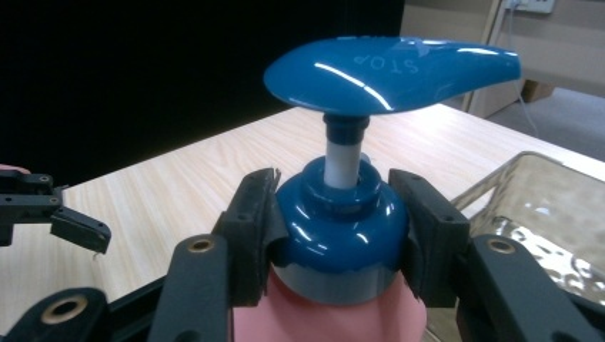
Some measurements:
What's the range from the camera to the pink pump bottle at column 343, row 242? 63 mm.
What's the camera depth reading for the spot at pixel column 243, row 43? 971 mm.
Does the spot at pixel column 475, row 177 fall at a range of less than 600 mm from the camera? Yes or no? Yes.
